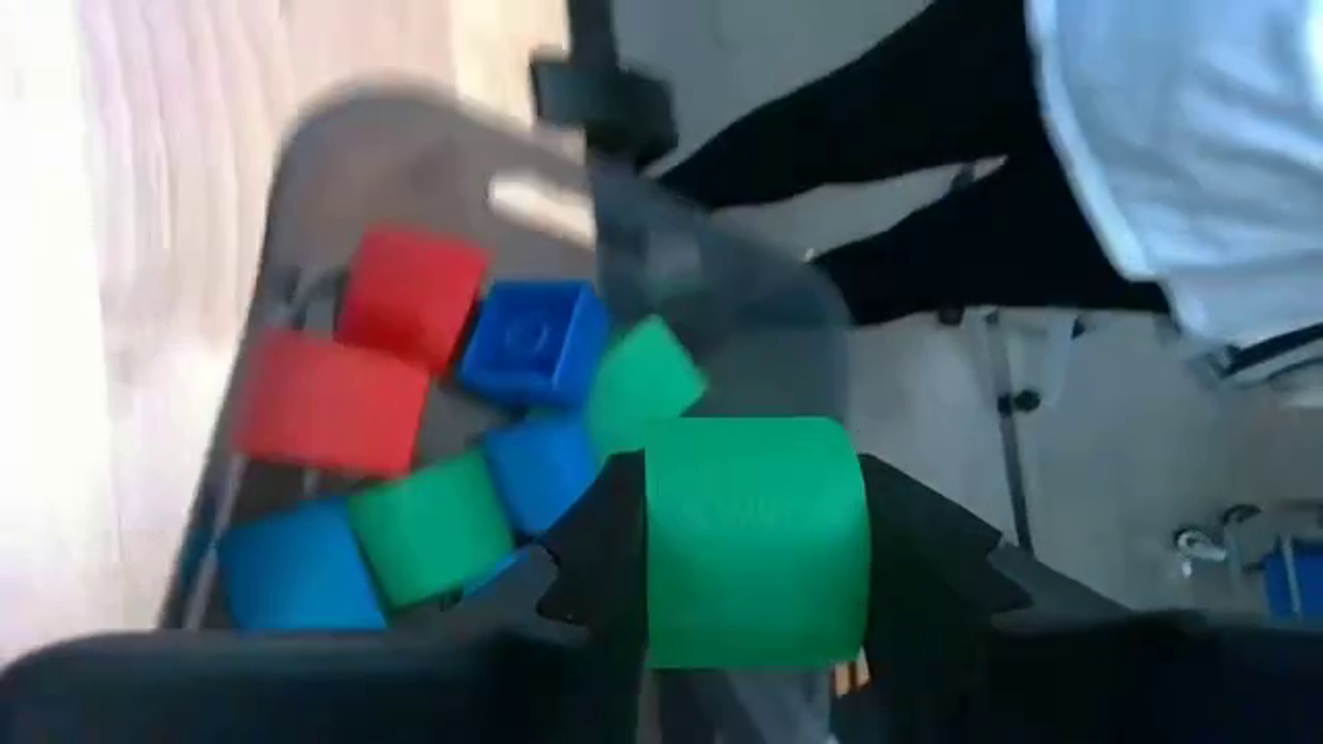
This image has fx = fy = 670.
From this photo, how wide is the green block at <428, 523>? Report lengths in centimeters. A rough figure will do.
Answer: 3cm
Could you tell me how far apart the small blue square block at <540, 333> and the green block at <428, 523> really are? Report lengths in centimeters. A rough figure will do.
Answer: 6cm
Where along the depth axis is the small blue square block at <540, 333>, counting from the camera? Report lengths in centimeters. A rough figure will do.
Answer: 18cm
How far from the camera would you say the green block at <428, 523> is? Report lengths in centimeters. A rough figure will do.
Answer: 17cm
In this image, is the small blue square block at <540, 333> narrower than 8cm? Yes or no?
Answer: yes
